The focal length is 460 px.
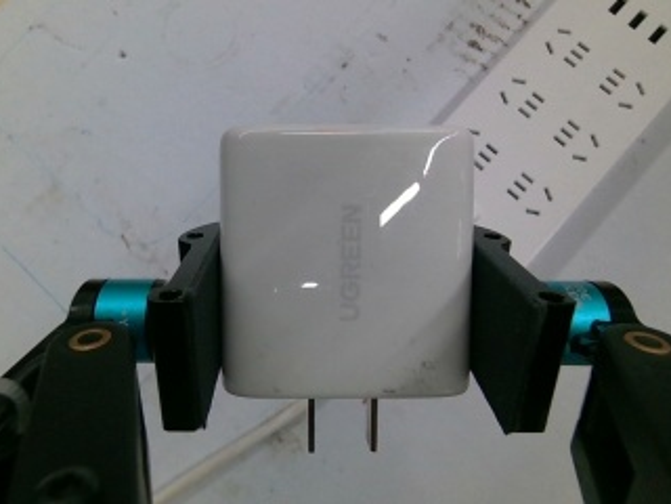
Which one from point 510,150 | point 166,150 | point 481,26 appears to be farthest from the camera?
point 481,26

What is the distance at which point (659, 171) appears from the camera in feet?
0.971

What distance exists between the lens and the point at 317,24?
0.302 metres

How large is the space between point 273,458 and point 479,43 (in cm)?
28.9

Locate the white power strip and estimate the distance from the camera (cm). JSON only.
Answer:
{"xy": [567, 103], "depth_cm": 26.9}

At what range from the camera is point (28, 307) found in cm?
26.4

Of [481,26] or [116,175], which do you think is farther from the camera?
[481,26]

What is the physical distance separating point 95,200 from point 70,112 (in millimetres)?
64

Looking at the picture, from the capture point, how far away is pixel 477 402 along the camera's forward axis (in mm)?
269

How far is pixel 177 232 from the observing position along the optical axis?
27.6 cm

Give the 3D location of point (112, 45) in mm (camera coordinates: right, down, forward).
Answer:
(-151, -140, 294)

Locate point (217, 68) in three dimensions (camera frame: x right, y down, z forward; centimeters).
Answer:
(-7.9, -12.1, 29.4)

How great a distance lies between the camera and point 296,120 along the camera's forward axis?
0.291 meters

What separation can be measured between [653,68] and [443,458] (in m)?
0.253

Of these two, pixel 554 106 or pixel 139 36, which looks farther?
pixel 139 36

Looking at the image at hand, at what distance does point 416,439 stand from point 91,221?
23.6 cm

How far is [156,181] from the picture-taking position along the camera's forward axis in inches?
11.04

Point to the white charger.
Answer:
(342, 261)

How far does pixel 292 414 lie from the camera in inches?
10.19
